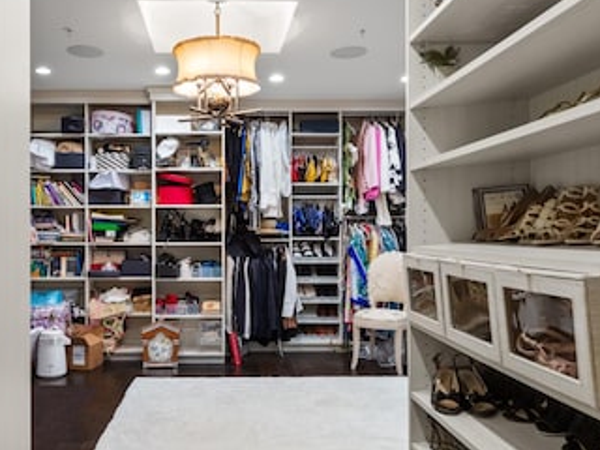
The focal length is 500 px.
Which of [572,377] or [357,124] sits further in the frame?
[357,124]

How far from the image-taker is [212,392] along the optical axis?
3.56m

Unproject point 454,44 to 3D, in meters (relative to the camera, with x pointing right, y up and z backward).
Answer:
(0.47, 0.57, -1.69)

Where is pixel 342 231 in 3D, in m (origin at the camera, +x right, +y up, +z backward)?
(0.37, -0.07, -5.07)

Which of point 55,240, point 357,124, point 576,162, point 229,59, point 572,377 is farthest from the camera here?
point 357,124

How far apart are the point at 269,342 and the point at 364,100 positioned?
245 centimetres

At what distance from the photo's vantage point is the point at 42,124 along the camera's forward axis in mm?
4610

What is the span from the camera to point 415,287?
1.64 meters

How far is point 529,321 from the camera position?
1.13 m

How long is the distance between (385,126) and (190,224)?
2035 mm

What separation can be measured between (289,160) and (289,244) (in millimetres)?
804

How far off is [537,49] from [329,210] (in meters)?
3.86

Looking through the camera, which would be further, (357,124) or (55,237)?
(357,124)

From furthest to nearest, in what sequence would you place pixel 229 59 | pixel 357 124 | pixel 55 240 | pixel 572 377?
pixel 357 124
pixel 55 240
pixel 229 59
pixel 572 377

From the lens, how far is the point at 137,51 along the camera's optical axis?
136 inches

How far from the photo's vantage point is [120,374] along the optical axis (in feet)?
13.1

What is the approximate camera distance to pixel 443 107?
5.52ft

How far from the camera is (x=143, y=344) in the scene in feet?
13.9

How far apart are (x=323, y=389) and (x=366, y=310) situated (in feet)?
3.01

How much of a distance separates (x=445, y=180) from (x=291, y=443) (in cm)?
177

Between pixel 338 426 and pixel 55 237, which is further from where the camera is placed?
pixel 55 237

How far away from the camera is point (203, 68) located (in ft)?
9.24

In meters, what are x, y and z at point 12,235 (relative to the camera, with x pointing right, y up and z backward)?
(-0.77, -0.03, -1.24)
